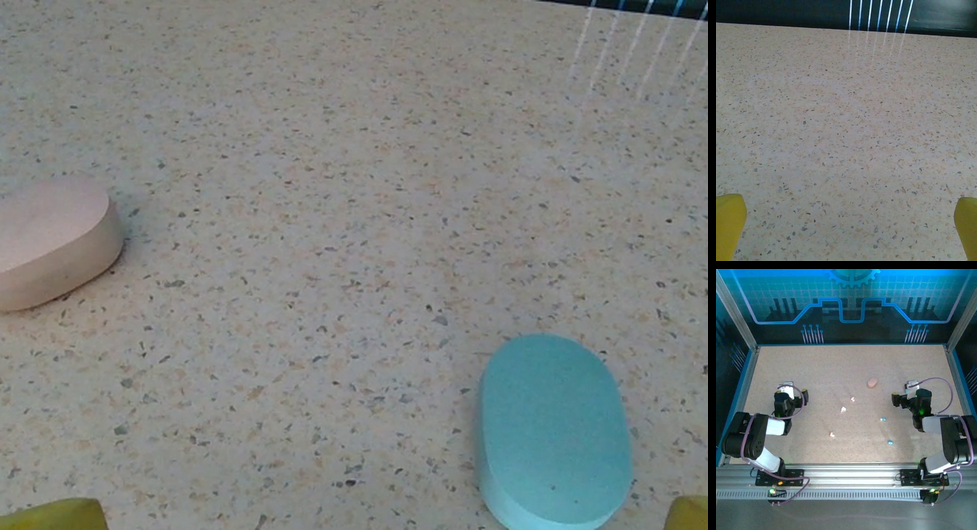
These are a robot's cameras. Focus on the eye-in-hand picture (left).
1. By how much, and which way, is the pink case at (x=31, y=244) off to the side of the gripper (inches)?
About 4.7 in left.
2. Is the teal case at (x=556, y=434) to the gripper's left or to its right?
Right, judging by the image.
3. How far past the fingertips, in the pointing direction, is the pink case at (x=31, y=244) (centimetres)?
Something like 11.3 cm.
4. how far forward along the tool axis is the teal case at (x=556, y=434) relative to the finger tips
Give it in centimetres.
5.4 cm more.
